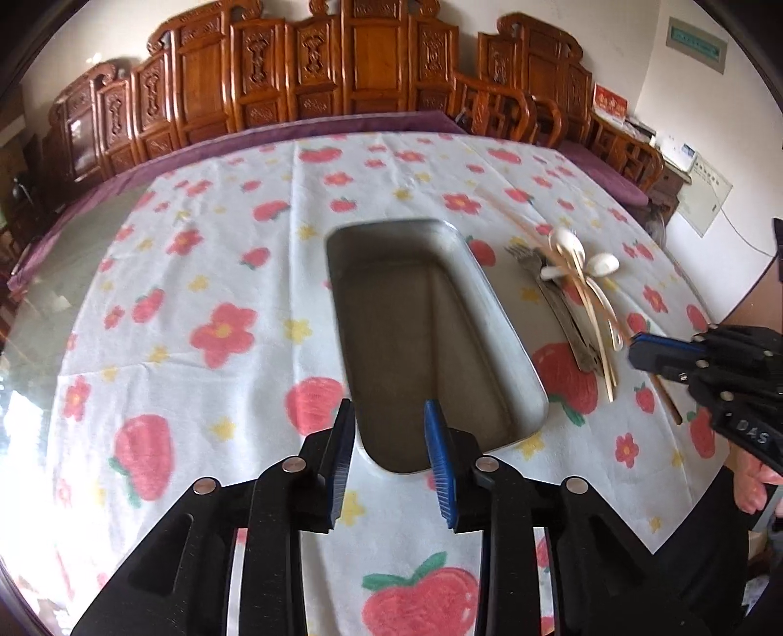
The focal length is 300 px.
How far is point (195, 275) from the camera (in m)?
0.286
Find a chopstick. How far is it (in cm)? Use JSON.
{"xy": [479, 191], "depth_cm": 41.9}
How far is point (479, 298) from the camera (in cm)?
24.2
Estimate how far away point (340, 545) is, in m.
0.161
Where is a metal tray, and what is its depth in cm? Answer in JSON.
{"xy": [425, 328], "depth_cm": 26.2}
